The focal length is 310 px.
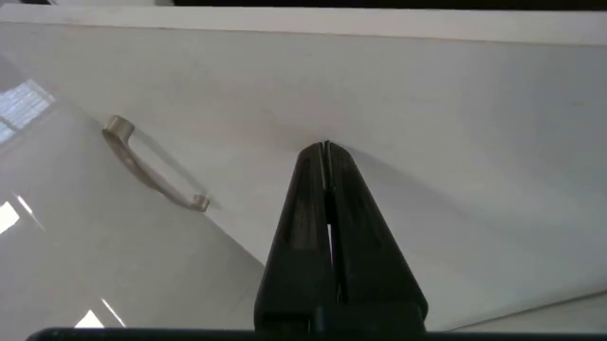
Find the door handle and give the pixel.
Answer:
(151, 174)

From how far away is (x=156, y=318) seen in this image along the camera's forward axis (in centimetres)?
86.0

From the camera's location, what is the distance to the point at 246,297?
0.86m

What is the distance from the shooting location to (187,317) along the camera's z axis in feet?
2.79
